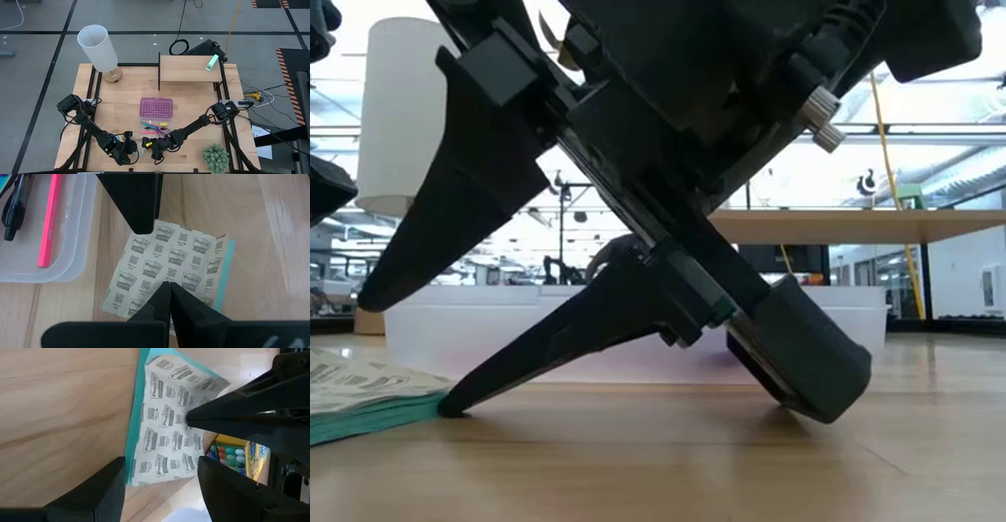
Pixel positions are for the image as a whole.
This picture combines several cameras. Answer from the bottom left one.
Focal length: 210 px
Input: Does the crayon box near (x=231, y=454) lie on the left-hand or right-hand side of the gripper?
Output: right
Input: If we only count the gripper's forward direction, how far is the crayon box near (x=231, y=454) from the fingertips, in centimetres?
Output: 7.0 cm
